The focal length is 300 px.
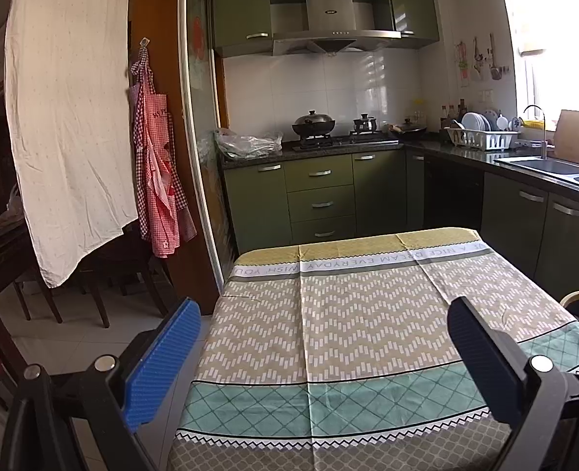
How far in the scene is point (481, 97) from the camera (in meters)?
1.62

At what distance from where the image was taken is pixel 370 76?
2256mm

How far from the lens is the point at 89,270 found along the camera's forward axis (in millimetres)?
1579

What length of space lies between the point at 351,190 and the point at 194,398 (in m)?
1.89

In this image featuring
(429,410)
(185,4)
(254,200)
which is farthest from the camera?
(254,200)

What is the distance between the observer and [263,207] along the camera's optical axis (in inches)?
81.88

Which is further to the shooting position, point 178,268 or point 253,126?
point 253,126

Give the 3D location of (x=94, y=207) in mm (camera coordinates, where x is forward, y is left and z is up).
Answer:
(946, 731, 92)

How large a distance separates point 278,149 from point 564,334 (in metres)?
2.07

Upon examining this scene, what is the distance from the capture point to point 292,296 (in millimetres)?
549

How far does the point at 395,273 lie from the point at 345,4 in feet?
7.18

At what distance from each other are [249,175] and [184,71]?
902 mm

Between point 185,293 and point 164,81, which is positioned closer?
point 164,81

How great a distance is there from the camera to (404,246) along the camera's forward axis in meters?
0.66

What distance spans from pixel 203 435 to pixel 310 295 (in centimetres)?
32.1

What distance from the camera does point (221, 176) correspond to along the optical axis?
1999 mm

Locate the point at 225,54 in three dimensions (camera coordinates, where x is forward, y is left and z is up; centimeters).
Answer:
(202.1, 54.1, 139.9)

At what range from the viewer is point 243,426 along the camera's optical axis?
30.0 cm

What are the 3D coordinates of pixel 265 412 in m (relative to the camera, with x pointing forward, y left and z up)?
(0.317, 0.034, -0.213)

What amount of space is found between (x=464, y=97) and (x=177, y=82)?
6.415ft

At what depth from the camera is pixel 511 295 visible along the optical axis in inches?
16.32

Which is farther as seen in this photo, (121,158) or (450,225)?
(450,225)

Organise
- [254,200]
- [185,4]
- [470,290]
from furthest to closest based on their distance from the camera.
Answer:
[254,200] > [185,4] > [470,290]
